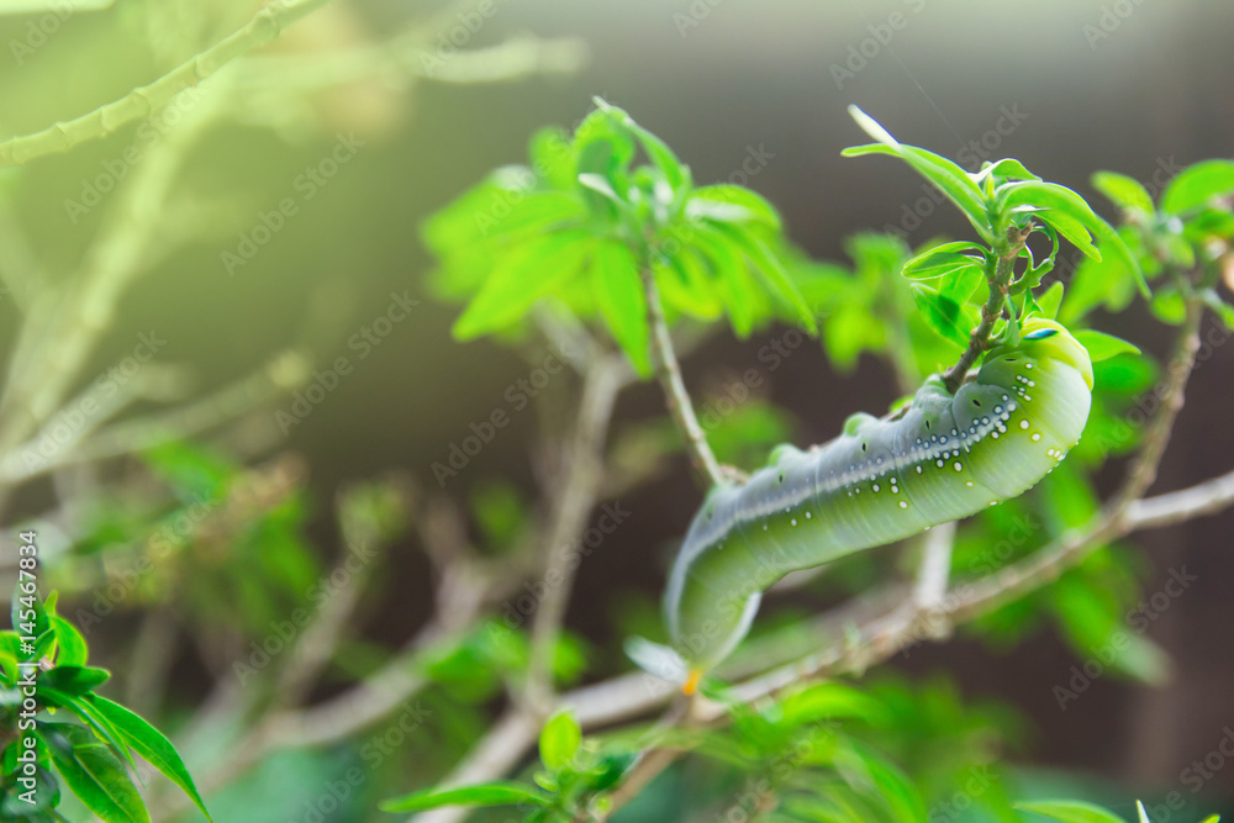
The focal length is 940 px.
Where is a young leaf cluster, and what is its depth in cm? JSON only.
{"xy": [610, 241], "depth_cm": 17.3}
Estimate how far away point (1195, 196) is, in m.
0.17
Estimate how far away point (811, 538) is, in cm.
14.2
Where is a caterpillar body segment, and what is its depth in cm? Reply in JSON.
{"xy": [879, 486], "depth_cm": 13.4}
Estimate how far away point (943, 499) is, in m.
0.13
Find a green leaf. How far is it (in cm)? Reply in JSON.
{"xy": [467, 797], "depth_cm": 15.3}
